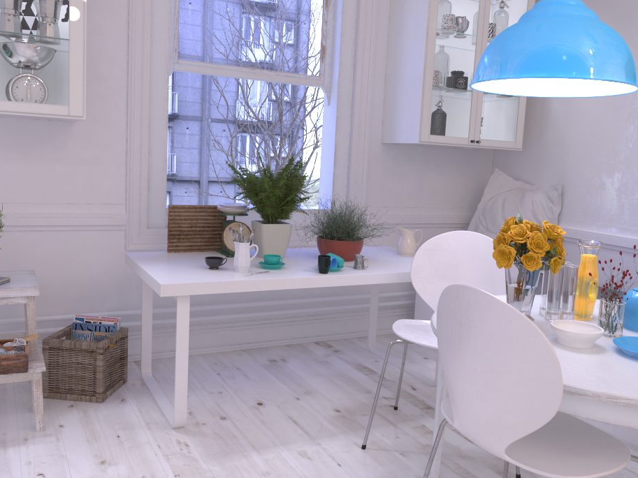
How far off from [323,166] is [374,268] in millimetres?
1199

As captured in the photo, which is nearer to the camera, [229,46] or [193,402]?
[193,402]

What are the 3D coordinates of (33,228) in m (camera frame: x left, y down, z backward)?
(1.39, -0.05, -3.06)

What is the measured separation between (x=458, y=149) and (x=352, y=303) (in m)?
1.28

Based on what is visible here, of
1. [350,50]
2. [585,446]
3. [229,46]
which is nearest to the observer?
[585,446]

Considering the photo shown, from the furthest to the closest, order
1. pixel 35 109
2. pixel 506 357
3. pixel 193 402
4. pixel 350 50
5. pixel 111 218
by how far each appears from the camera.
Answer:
pixel 350 50, pixel 111 218, pixel 193 402, pixel 35 109, pixel 506 357

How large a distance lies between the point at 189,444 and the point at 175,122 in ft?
15.7

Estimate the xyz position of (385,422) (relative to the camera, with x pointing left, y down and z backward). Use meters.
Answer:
(-0.29, 0.80, -2.69)

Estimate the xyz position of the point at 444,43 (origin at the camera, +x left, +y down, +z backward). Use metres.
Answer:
(-0.72, -1.13, -3.54)

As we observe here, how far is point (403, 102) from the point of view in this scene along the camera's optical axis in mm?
3684

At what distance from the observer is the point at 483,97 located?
12.2 feet

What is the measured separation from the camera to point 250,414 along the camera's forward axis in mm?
2717

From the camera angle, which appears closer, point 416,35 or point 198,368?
point 198,368

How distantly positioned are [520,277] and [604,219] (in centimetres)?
186

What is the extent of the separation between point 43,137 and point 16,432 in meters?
1.38

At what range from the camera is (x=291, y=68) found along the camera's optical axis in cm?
371

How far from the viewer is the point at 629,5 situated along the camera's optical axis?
337cm

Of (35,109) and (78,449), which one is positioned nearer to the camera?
(78,449)

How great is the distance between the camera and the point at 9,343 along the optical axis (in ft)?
8.23

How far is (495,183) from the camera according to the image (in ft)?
13.5

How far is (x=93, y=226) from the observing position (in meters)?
3.18

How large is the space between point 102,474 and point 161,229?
1468 mm

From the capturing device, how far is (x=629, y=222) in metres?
3.40
